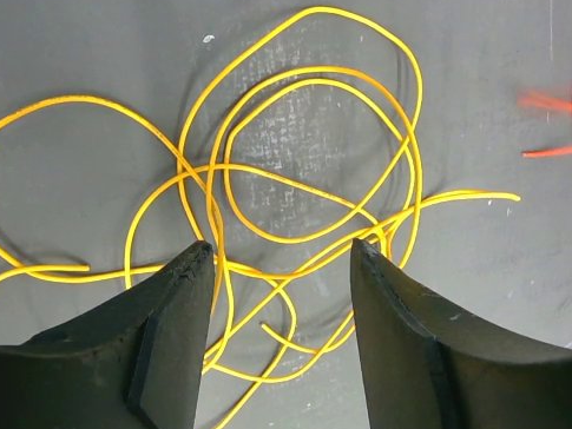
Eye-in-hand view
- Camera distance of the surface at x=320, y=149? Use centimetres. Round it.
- Roughly 19 centimetres.
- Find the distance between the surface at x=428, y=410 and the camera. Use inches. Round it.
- 3 inches or so.
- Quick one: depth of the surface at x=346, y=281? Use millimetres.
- About 223 millimetres from the camera.
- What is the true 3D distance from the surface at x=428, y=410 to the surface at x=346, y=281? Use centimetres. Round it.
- Around 15 centimetres, point to point.
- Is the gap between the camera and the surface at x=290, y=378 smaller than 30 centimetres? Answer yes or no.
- Yes
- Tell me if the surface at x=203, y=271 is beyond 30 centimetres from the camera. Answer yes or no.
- No
